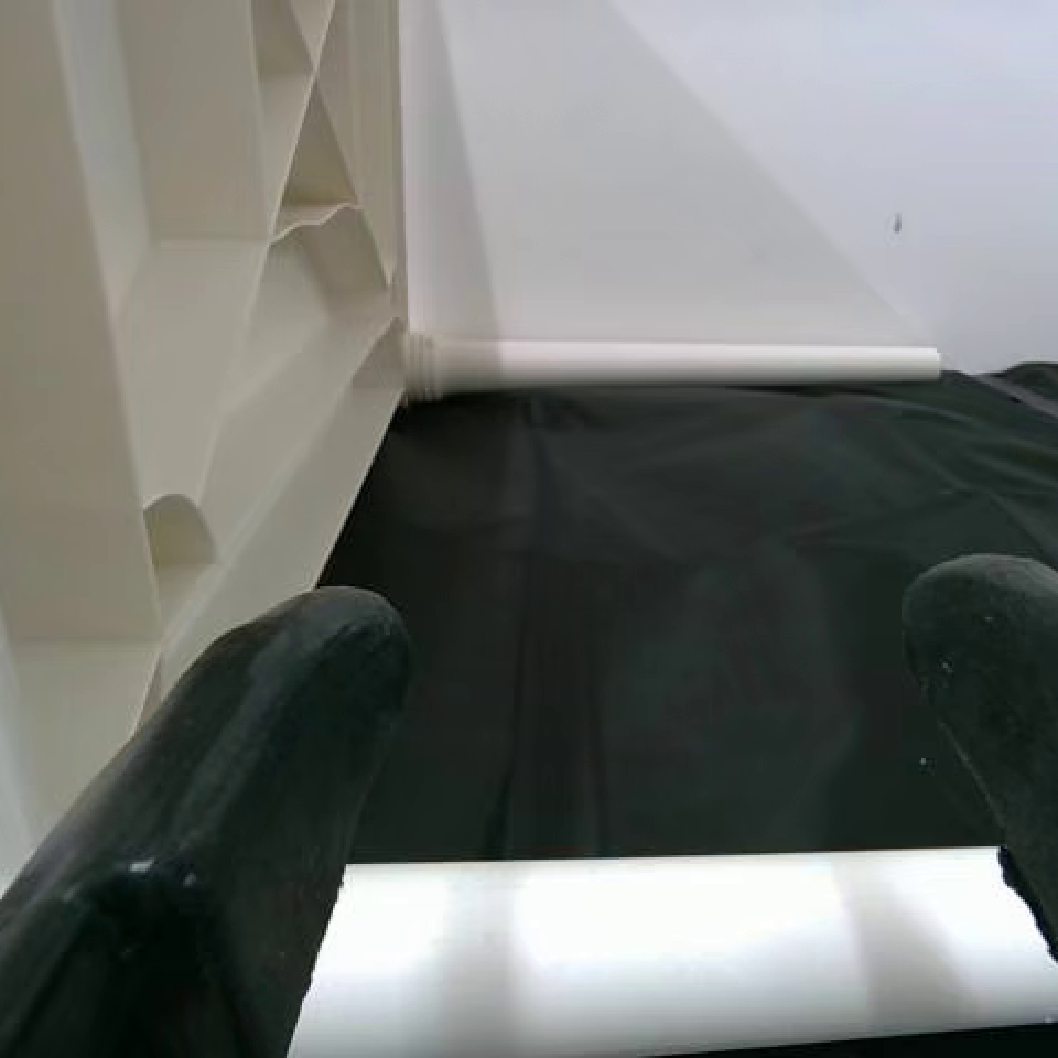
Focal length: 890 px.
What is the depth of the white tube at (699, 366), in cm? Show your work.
True size ≈ 40.6 cm
Edges: (408, 366), (940, 366)
Size in the image = 940 - 408 = 532 px
Distance from the camera = focal length * true size / size in the image = 890 * 40.6 / 532 = 67.9 cm
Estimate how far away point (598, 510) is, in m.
0.424
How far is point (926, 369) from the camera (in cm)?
68.9
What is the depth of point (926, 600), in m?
0.098
